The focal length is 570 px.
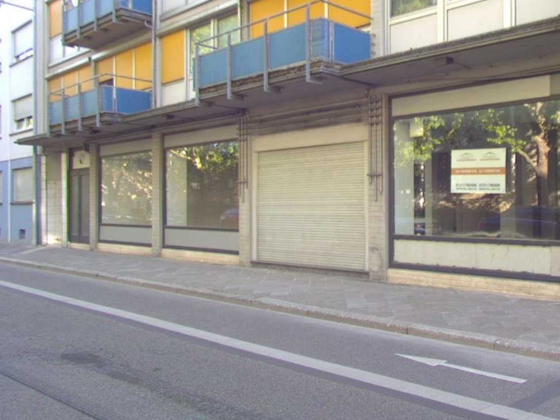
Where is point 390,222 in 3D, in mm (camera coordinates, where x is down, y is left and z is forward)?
(220, -2021, 10162)

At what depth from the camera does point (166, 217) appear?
16.5m

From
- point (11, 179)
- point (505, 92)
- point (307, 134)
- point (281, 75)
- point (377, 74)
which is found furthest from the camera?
point (11, 179)

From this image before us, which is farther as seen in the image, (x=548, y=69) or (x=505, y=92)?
(x=505, y=92)

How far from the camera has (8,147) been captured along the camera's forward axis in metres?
25.5

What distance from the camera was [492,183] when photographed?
875cm

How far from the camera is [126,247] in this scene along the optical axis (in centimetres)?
1791

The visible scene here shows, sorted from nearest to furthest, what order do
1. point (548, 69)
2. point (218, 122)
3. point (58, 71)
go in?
1. point (548, 69)
2. point (218, 122)
3. point (58, 71)

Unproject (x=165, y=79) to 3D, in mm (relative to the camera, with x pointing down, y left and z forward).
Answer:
(-3502, 3068, 16187)

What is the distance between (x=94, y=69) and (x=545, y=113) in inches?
588

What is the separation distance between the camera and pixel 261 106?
1285 centimetres

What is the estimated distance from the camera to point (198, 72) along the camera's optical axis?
12.2 m

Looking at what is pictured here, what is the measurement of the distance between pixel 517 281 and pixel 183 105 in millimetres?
8516

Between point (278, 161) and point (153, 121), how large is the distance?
427cm

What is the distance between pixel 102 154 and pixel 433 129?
11.8 meters

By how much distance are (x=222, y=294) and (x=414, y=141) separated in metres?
4.49

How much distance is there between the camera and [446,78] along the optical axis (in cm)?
919

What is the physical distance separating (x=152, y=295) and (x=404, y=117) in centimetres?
557

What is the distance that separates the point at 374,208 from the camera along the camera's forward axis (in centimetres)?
1040

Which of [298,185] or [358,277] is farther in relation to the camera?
[298,185]

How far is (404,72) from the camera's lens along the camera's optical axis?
939cm

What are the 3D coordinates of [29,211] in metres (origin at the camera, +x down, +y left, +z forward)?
(0.02, 9.58, 23.72)
